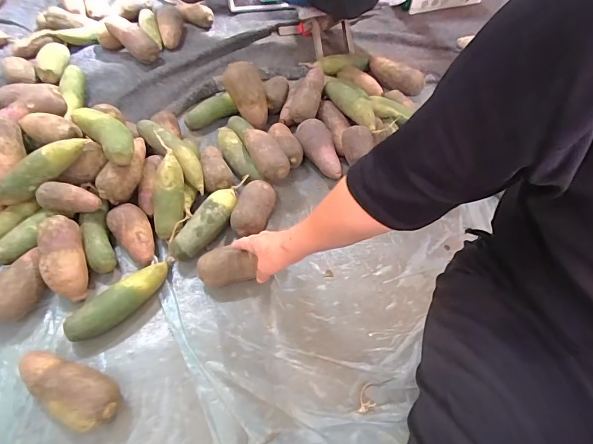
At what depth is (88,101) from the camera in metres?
0.974

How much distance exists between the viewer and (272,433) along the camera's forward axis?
0.567 meters

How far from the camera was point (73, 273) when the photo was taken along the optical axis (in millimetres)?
645

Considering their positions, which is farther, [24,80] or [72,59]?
[72,59]

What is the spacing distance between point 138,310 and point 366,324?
1.364ft

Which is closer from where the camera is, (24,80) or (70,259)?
(70,259)

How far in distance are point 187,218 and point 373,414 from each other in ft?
1.605

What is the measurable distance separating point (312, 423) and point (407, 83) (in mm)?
930

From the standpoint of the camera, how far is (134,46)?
42.41 inches

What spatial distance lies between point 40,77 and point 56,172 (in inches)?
16.95

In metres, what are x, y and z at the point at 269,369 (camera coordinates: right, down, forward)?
(-0.045, 0.249, 0.620)

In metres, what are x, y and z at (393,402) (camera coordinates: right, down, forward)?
(0.158, 0.295, 0.600)

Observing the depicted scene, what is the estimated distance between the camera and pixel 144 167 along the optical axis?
766 mm

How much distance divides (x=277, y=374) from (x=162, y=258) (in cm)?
32.6

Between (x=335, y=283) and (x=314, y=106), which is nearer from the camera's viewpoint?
(x=335, y=283)

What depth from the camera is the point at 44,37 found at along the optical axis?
43.38 inches

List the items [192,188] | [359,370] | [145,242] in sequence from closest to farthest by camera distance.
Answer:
[359,370]
[145,242]
[192,188]

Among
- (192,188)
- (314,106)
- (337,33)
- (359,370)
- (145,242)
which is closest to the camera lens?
(359,370)

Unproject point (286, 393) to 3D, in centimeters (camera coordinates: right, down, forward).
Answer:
(-1.7, 28.0, 60.2)

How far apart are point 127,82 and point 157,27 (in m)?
0.276

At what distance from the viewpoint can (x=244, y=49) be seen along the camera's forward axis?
1.175 metres

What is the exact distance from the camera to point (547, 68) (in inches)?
6.63

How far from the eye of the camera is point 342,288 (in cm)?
71.8
